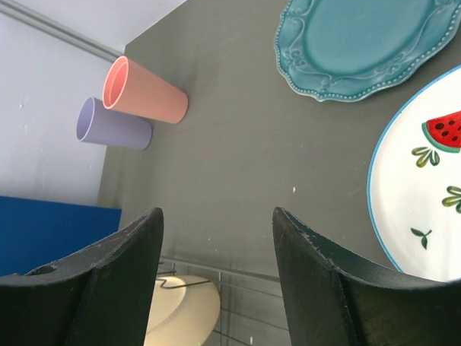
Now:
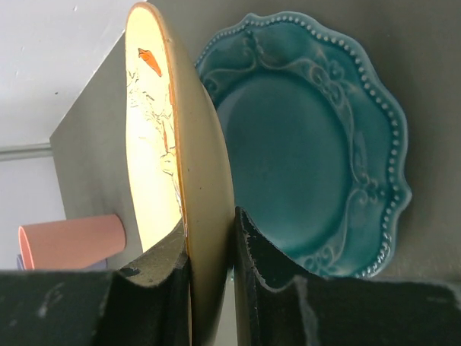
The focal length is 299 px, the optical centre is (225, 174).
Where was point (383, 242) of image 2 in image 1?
[450, 27]
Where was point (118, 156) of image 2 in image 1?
[209, 42]
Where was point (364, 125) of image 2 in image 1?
out of view
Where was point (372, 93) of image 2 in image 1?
out of view
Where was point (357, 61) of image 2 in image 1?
out of view
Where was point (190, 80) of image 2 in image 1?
out of view
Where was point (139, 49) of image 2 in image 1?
out of view
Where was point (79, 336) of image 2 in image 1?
on the gripper
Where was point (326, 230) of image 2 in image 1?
[402, 44]
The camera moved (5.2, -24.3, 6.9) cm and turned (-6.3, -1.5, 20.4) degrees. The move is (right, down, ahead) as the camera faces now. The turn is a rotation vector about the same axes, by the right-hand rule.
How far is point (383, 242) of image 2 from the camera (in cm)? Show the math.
Match in image 1: (450, 27)
Lens distortion: small
With the camera's turn undone = (450, 27) rotated by (6.3, 1.5, -20.4) degrees = (402, -99)
Shift in y = -99 − 242 = -341 px
Pixels from centre = -99 − 174 = -273 px
Depth = (focal length × move down − pixels from centre × move ahead) / shift = (299 × (-24.3) − (-273) × 6.9) / (-341) = (-7265.7 − (-1883.7)) / (-341) = -5382 / (-341) = 15.8 cm
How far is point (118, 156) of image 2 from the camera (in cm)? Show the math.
Match in image 1: (209, 42)
Lens distortion: small
With the camera's turn undone = (209, 42) rotated by (6.3, 1.5, -20.4) degrees = (163, 15)
Shift in y = 15 − 156 = -141 px
Pixels from centre = 15 − 174 = -159 px
Depth = (focal length × move down − pixels from centre × move ahead) / shift = (299 × (-24.3) − (-159) × 6.9) / (-141) = (-7265.7 − (-1097.1)) / (-141) = -6168.6 / (-141) = 43.7 cm
